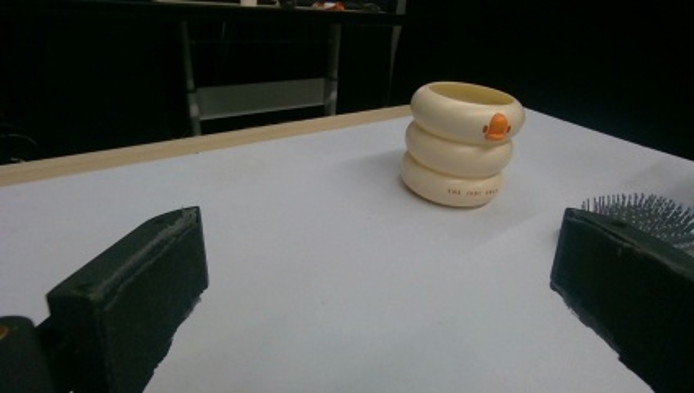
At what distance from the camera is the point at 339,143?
0.453 meters

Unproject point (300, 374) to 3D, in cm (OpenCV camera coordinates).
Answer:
(-2.3, 9.1, 18.0)

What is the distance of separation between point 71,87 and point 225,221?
1296 millimetres

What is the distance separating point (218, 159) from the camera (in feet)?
1.253

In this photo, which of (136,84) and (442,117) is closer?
(442,117)

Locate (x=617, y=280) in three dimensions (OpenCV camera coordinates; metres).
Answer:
(0.056, 0.017, 0.072)

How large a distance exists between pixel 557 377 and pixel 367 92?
229.1 cm

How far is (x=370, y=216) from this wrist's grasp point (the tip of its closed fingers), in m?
0.201

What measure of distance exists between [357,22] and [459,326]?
4.030ft

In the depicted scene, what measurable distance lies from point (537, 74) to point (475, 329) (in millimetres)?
1179

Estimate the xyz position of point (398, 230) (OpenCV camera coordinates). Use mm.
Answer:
(45, 29, 300)

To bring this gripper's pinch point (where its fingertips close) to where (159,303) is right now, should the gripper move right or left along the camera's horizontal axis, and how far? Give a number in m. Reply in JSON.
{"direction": "left", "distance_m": 0.046}

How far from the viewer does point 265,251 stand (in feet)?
0.855

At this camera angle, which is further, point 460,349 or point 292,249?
point 292,249

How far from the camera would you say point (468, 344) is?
20.5 cm

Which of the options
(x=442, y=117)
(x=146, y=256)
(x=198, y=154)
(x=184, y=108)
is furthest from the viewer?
(x=184, y=108)

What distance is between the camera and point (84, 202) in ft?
0.961

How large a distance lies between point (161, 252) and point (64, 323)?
18 mm

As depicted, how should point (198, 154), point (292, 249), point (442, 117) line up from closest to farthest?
1. point (292, 249)
2. point (442, 117)
3. point (198, 154)

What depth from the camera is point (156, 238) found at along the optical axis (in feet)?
0.228

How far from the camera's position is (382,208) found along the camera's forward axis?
327mm

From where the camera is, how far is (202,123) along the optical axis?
167.7cm

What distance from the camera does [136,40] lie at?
1.178 meters

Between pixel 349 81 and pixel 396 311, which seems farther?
pixel 349 81

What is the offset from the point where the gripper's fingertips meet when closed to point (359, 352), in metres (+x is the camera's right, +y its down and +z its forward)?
(-0.003, 0.080, 0.081)

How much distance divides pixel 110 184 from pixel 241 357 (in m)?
0.231

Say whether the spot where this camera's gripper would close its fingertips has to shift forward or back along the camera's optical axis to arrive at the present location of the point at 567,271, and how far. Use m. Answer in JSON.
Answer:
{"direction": "back", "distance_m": 0.028}
